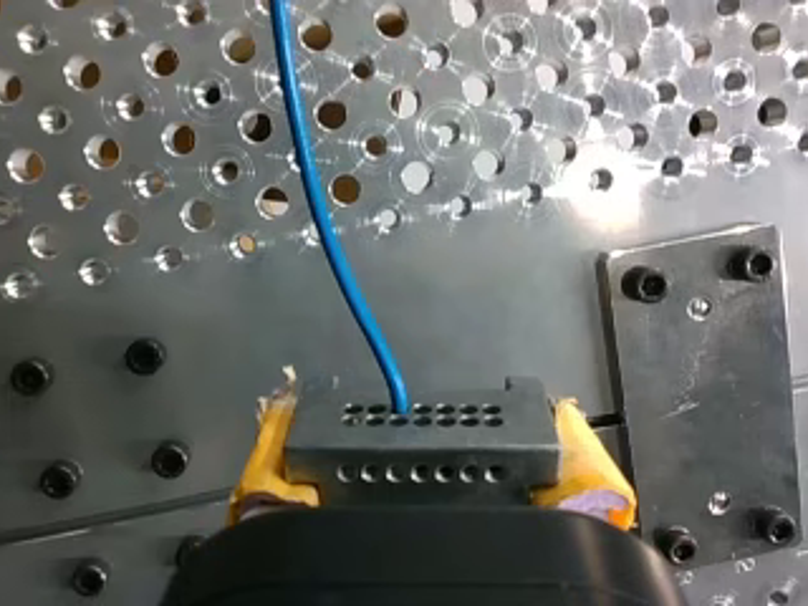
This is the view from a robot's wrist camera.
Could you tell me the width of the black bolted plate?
2.0 inches.
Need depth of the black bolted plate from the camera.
8.7 inches.
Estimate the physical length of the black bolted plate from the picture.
3.9 inches.
